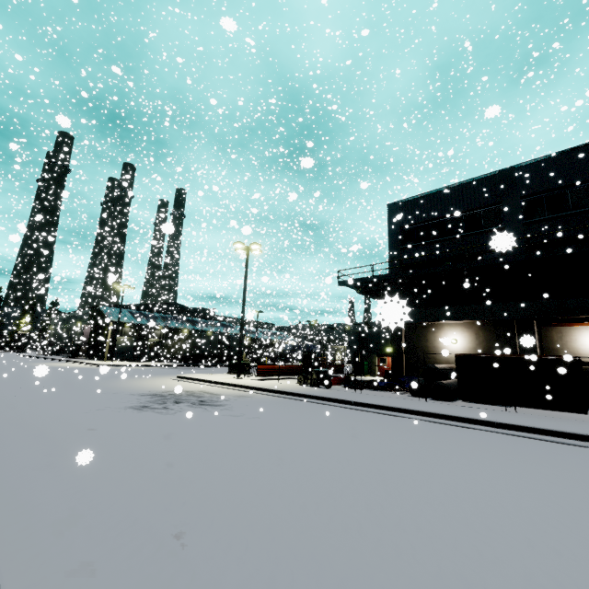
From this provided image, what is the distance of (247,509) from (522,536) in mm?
3379

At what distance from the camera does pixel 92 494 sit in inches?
162

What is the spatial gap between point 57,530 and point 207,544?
67.4 inches

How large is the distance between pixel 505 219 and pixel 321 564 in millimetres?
23031

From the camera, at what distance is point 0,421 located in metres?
7.81

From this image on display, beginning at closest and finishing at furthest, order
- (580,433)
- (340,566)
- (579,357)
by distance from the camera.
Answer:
1. (340,566)
2. (580,433)
3. (579,357)

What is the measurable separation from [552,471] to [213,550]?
258 inches

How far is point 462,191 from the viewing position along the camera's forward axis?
21953 millimetres

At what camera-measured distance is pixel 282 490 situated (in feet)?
14.8

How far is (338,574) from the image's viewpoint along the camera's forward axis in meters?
2.79

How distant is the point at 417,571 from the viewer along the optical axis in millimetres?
2865

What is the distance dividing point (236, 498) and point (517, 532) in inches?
142

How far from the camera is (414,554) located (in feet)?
10.2

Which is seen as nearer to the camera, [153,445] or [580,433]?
[153,445]

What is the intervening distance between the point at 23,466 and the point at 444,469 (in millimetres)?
7498

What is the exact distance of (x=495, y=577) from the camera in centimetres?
282

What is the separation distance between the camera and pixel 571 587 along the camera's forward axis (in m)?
2.73

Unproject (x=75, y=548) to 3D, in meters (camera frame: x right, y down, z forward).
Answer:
(-2.22, 2.58, 3.00)

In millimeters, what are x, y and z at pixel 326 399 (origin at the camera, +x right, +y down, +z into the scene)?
(1423, 4721, 13195)

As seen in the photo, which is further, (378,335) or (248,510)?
(378,335)

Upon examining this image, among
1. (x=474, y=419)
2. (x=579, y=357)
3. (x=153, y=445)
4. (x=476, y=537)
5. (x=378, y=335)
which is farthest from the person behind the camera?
(x=378, y=335)

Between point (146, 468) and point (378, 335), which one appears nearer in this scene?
point (146, 468)

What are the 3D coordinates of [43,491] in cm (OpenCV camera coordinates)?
(-352, 277, 414)
